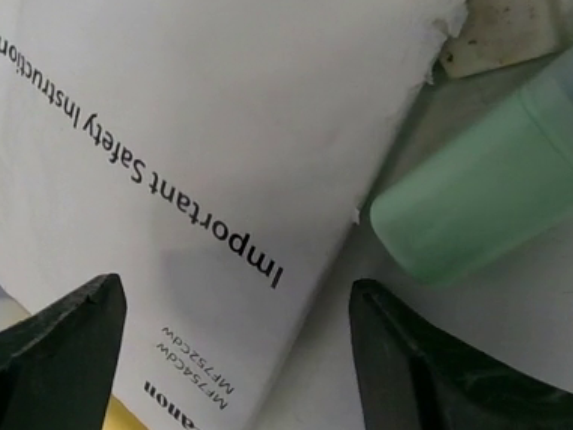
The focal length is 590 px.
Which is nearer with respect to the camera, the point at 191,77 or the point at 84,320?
the point at 84,320

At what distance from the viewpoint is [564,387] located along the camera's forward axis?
12.7 centimetres

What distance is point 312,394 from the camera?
6.85 inches

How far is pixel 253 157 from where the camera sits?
0.16 metres

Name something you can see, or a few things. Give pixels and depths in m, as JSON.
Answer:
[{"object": "white Canon leaflet", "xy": [208, 54], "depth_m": 0.157}, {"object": "tabletop", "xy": [569, 325], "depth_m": 0.123}, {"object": "pale green marker", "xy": [539, 160], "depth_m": 0.102}]

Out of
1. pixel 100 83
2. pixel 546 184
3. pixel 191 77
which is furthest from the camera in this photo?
pixel 100 83

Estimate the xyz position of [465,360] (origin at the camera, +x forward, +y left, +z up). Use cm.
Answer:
(9.2, -2.8, -2.2)

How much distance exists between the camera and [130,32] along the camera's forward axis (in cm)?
17.2

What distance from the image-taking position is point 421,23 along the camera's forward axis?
0.12 m

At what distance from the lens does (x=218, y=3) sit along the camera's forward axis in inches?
5.96

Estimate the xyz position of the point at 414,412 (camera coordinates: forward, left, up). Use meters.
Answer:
(0.093, -0.020, -0.031)

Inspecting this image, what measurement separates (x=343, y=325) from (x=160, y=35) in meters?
0.10

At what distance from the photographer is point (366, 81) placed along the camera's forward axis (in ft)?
0.43

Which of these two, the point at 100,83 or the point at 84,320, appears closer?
the point at 84,320

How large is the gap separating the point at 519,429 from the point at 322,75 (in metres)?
0.10

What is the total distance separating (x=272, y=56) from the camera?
145 millimetres

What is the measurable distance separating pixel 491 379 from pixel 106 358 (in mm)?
87

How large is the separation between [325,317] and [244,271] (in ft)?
0.09
